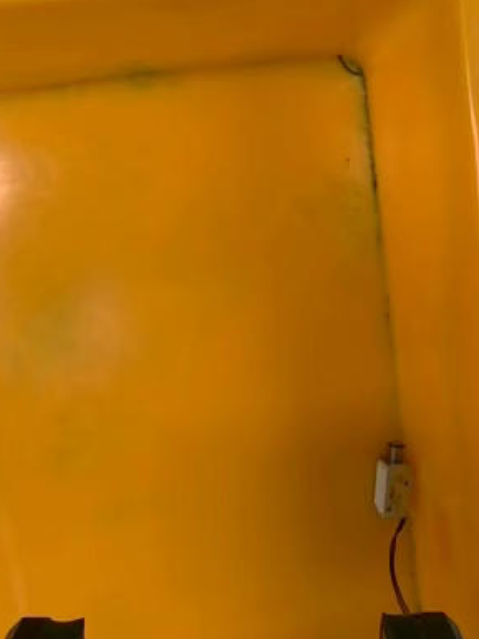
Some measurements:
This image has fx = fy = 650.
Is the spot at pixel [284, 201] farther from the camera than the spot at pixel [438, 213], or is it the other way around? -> the spot at pixel [284, 201]
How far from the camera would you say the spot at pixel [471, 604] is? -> 8.5 in
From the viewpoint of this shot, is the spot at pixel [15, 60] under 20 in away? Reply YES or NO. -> YES
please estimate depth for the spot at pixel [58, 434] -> 9.2 in
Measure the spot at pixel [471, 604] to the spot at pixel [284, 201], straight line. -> 6.0 in
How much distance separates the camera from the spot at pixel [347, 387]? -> 9.7 in
